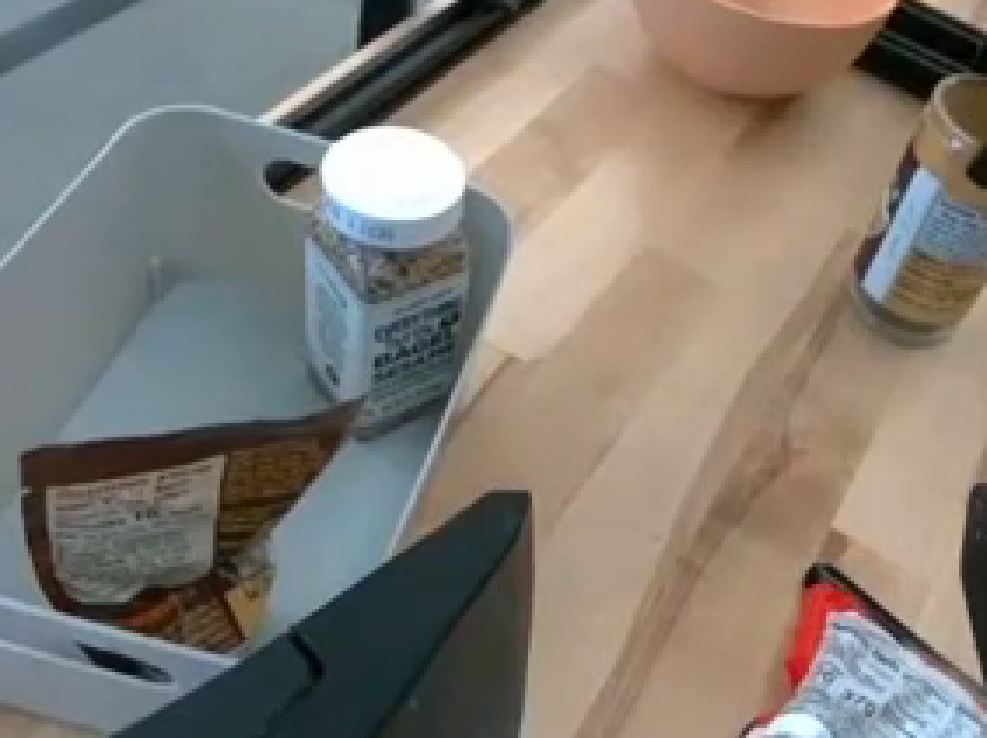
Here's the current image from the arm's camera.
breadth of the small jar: 0.053 metres
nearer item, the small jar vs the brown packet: the brown packet
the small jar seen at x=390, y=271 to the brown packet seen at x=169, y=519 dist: 0.106 metres
